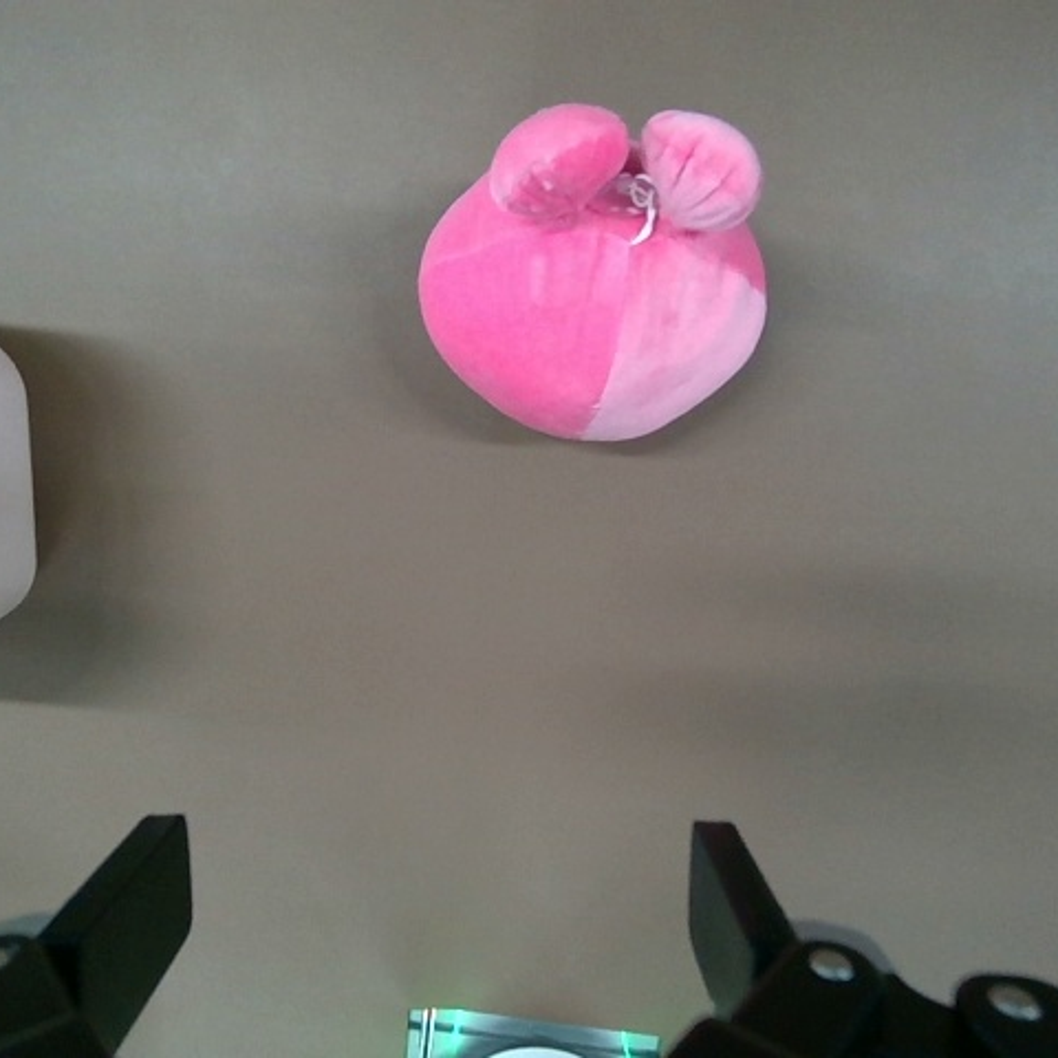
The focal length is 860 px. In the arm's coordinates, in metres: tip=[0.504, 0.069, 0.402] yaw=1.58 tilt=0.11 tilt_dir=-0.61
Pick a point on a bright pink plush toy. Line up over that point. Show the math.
Bright pink plush toy: pixel (591, 285)
Going straight down, the gripper lands at: (521, 498)
Offset right in the picture ≈ 0.038 m
Offset up in the picture ≈ 0.124 m
Picture right, in the arm's axes = (cos(yaw), sin(yaw)) = (cos(1.58), sin(1.58)) = (-0.009, 1.000)
Picture up, in the arm's axes = (-sin(yaw), cos(yaw)) = (-1.000, -0.009)
Move = offset right × picture right + offset up × picture up = 0.038 × (-0.009, 1.000) + 0.124 × (-1.000, -0.009) = (-0.124, 0.037) m
Target = tip + move = (0.504, 0.069) + (-0.124, 0.037) = (0.380, 0.106) m
Distance to move = √((-0.124)² + 0.037²) = 0.129 m
Lined up to begin with (within 0.02 m)? 0.129 ≥ 0.02, so no
